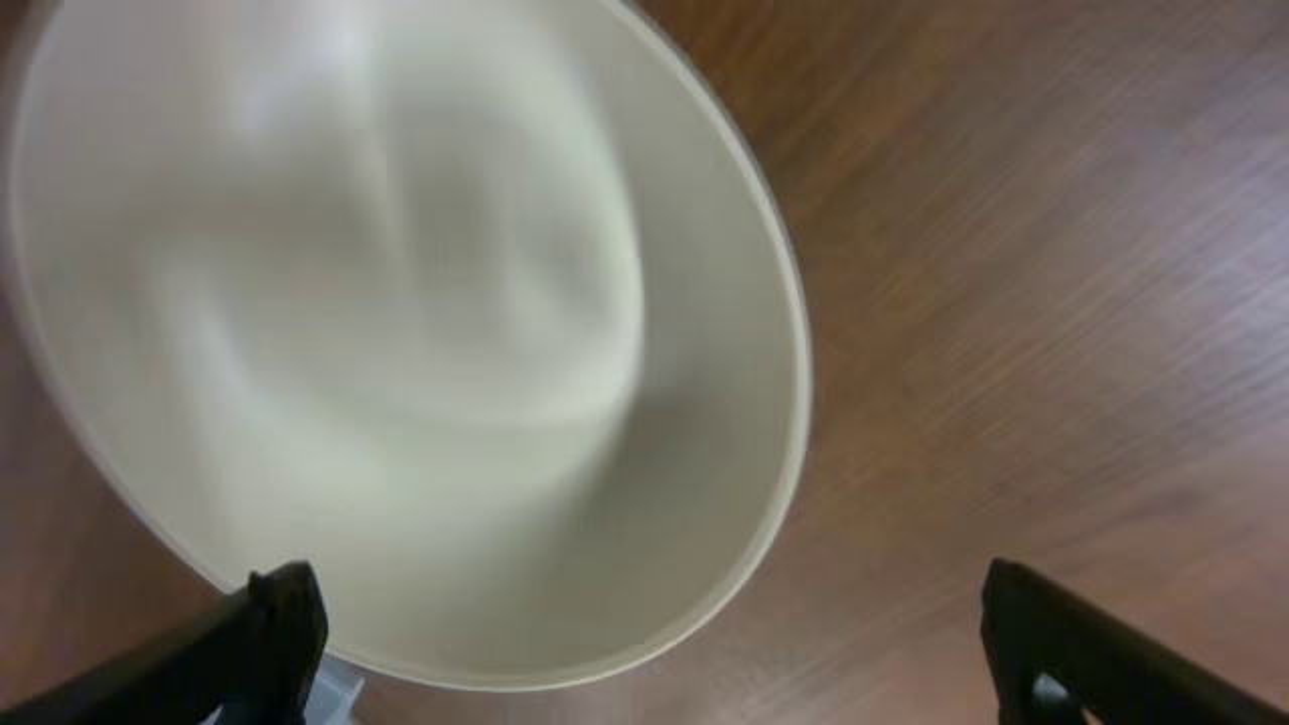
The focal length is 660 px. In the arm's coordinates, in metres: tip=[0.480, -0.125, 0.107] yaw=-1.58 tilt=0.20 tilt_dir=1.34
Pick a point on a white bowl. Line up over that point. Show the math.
White bowl: pixel (405, 288)
Where the gripper would land: (710, 351)
Error right in the image ≈ -0.094 m
Error up in the image ≈ 0.012 m
Image right, in the arm's axes = (cos(yaw), sin(yaw)) = (cos(-1.58), sin(-1.58)) = (-0.009, -1.000)
Image up, in the arm's axes = (-sin(yaw), cos(yaw)) = (1.000, -0.009)
Move = error right * image right + error up * image up = -0.094 * (-0.009, -1.000) + 0.012 * (1.000, -0.009) = (0.013, 0.094) m
New position = tip + move = (0.480, -0.125) + (0.013, 0.094) = (0.493, -0.031) m
Distance to move = sqrt(0.013^2 + 0.094^2) = 0.095 m
Lined up already (within 0.02 m)? 0.095 >= 0.02, so no
